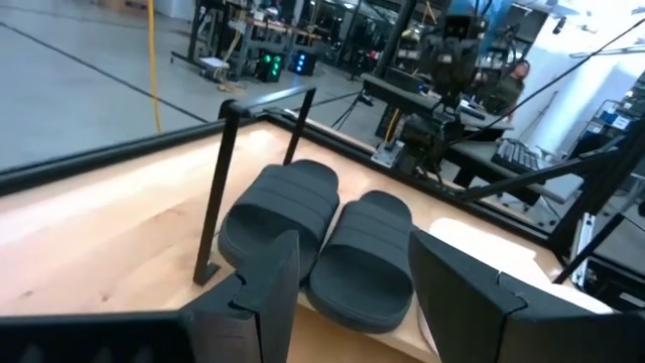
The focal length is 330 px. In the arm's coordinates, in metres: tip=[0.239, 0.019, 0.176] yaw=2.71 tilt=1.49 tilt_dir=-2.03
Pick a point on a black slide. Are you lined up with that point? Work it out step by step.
Black slide: pixel (287, 202)
Going straight down, the gripper lands: below the image
Offset right in the image ≈ -0.014 m
Offset up in the image ≈ 0.187 m
Image right, in the arm's axes = (cos(yaw), sin(yaw)) = (cos(2.71), sin(2.71)) = (-0.908, 0.418)
Image up, in the arm's axes = (-sin(yaw), cos(yaw)) = (-0.418, -0.908)
Move = offset right × image right + offset up × image up = -0.014 × (-0.908, 0.418) + 0.187 × (-0.418, -0.908) = (-0.065, -0.176) m
New position = tip + move = (0.239, 0.019) + (-0.065, -0.176) = (0.174, -0.157) m
Distance to move = √((-0.065)² + (-0.176)²) = 0.188 m
Lined up (within 0.02 m)? 0.188 ≥ 0.02, so no
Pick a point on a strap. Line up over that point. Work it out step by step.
Strap: pixel (370, 231)
Going straight down, the gripper lands: below the image
Offset right in the image ≈ 0.067 m
Offset up in the image ≈ 0.168 m
Image right, in the arm's axes = (cos(yaw), sin(yaw)) = (cos(2.71), sin(2.71)) = (-0.908, 0.418)
Image up, in the arm's axes = (-sin(yaw), cos(yaw)) = (-0.418, -0.908)
Move = offset right × image right + offset up × image up = 0.067 × (-0.908, 0.418) + 0.168 × (-0.418, -0.908) = (-0.131, -0.125) m
New position = tip + move = (0.239, 0.019) + (-0.131, -0.125) = (0.108, -0.106) m
Distance to move = √((-0.131)² + (-0.125)²) = 0.181 m
Lined up to begin with (within 0.02 m)? 0.181 ≥ 0.02, so no
